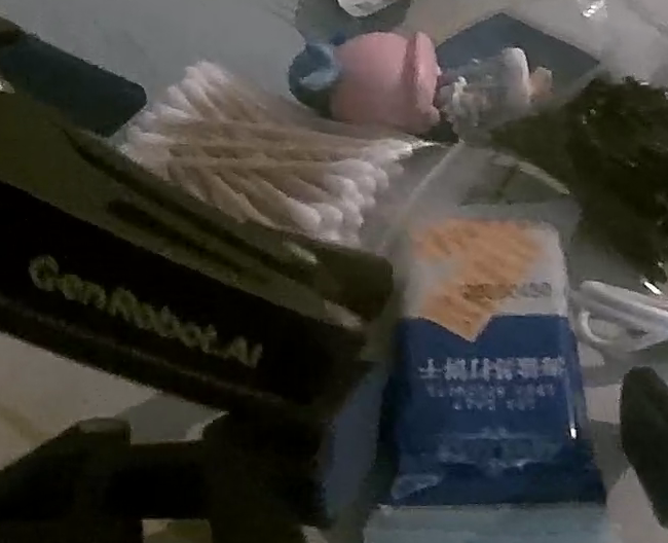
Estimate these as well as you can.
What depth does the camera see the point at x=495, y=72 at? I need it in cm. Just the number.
20.8
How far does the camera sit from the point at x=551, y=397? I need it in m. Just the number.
0.118
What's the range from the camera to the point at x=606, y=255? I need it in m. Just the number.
0.180
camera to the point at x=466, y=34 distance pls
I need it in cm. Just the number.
26.3
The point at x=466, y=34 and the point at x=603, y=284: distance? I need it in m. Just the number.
0.127
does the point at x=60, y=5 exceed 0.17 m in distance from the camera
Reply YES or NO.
YES
